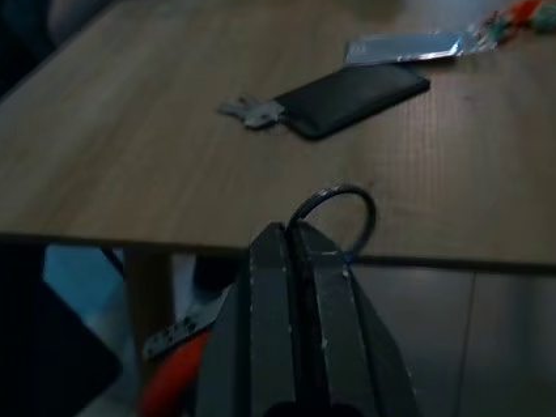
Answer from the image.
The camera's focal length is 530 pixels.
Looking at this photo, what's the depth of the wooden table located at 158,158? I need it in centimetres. It's 33.0 centimetres away.
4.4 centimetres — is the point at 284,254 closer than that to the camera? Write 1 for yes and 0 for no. 0
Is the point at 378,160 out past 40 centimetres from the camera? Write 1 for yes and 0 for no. 0
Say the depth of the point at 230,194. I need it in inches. Looks like 11.4 inches.
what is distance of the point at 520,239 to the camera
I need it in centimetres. The depth is 23.4 centimetres.
